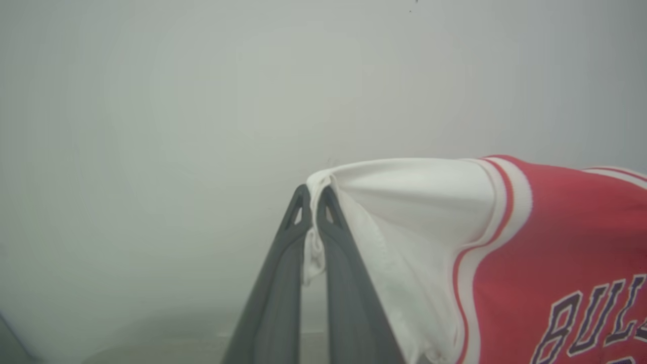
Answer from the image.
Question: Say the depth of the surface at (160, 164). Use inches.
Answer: 16.3 inches

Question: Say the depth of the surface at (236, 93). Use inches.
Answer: 14.9 inches

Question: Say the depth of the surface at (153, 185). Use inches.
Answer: 16.6 inches

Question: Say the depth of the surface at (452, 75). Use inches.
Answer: 14.5 inches

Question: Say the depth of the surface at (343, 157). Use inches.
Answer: 16.2 inches

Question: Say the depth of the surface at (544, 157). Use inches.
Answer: 16.3 inches

